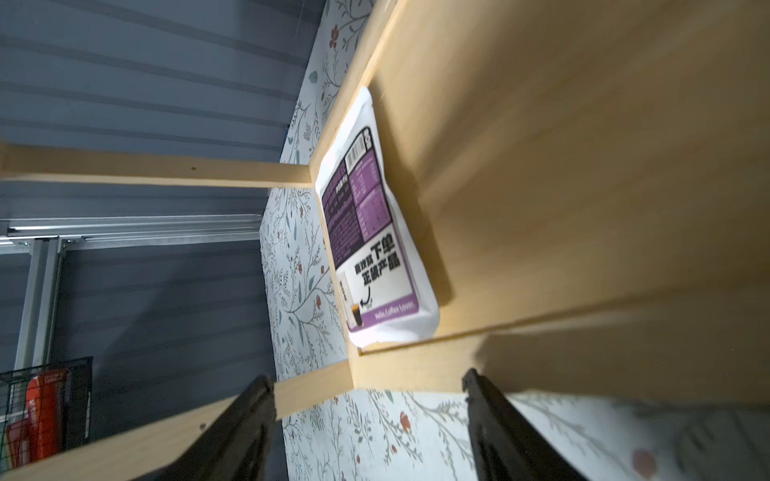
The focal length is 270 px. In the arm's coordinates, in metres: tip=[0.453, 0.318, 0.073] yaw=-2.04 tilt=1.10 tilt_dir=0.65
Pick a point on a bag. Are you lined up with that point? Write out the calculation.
Bag: pixel (389, 298)
Spot straight below the gripper: (452, 362)
Offset right in the image ≈ -0.033 m
Offset up in the image ≈ 0.019 m
Image right, in the arm's axes = (cos(yaw), sin(yaw)) = (cos(-2.04), sin(-2.04)) = (-0.452, -0.892)
Image up, in the arm's axes = (-sin(yaw), cos(yaw)) = (0.892, -0.452)
Move = offset right × image right + offset up × image up = -0.033 × (-0.452, -0.892) + 0.019 × (0.892, -0.452) = (0.032, 0.021) m
New position = tip + move = (0.453, 0.318) + (0.032, 0.021) = (0.485, 0.339) m
Distance to move = √(0.032² + 0.021²) = 0.038 m
Lined up (within 0.02 m)? 0.038 ≥ 0.02, so no
